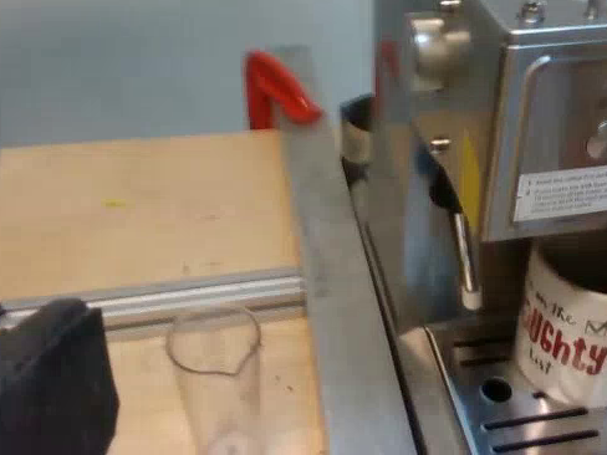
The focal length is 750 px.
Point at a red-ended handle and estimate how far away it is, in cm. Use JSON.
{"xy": [269, 81], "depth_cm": 73.5}
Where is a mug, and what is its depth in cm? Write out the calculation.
Position in the image: (581, 343)
Edge pixels: (579, 405), (592, 252)
Span in pixels = sqrt((592 - 579)^2 + (405 - 252)^2) = 154 px
Actual span ≈ 9.4 cm
Depth = focal length * actual span / span in pixels = 750 * 9.4 / 154 = 45.8 cm
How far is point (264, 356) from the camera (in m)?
0.550
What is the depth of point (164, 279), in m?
0.608
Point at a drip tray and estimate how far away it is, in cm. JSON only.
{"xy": [504, 417], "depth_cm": 44.9}
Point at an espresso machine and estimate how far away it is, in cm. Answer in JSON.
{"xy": [567, 0], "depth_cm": 28.5}
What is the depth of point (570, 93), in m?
0.281
